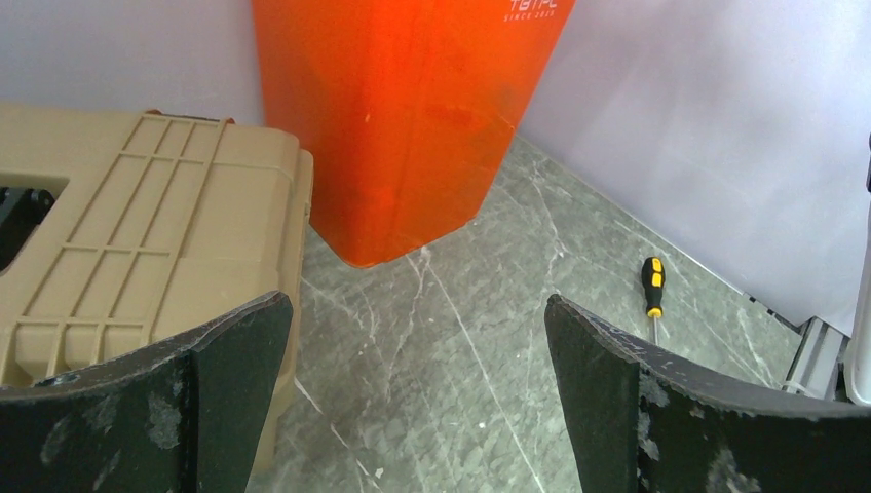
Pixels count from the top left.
Query: How far off are the gripper fingertips from the bin at (401, 79) in centimeters? Just the number.
Result: 27
